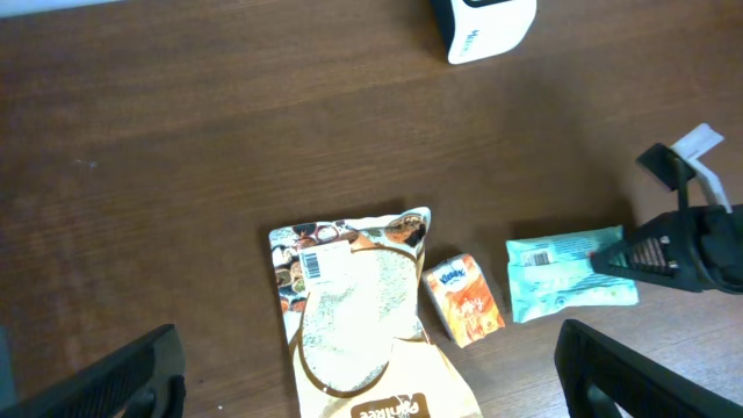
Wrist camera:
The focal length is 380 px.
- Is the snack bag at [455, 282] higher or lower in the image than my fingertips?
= higher
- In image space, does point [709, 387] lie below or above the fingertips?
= below
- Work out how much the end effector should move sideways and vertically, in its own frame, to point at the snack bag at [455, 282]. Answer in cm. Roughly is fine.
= 8 to the right, 14 down
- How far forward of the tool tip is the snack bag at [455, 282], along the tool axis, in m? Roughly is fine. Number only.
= 0.21
